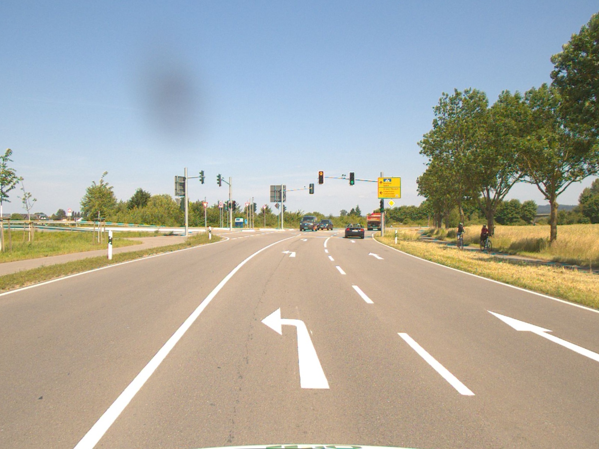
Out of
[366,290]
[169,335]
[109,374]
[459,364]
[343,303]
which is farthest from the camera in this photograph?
[366,290]

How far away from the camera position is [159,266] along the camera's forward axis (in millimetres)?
19610

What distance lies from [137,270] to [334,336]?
10725 millimetres

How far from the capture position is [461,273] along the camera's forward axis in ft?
61.0

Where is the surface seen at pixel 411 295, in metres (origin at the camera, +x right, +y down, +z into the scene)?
(2.32, 1.41, 12.64)

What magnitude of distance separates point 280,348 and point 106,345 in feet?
6.95

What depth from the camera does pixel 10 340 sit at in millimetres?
7455

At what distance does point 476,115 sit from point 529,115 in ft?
43.0

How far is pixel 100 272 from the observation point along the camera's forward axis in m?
17.0

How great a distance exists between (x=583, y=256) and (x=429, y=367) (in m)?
27.3

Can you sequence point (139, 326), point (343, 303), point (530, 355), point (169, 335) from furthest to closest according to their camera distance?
point (343, 303)
point (139, 326)
point (169, 335)
point (530, 355)

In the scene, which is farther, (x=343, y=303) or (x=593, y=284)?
(x=593, y=284)

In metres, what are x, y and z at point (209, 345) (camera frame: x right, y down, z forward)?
(-1.11, 1.42, 7.44)

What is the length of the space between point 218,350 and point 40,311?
169 inches

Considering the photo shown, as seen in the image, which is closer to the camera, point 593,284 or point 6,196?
point 593,284

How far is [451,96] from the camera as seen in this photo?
50.7m

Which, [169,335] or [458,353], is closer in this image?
[458,353]

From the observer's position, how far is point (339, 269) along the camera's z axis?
1882cm

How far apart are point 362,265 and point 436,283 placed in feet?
18.3

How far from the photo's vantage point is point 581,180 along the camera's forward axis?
32518mm

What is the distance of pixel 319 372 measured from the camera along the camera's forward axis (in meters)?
6.16

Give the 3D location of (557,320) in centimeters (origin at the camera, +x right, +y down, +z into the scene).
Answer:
(413, 147, 981)

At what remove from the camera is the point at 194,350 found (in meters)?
7.08
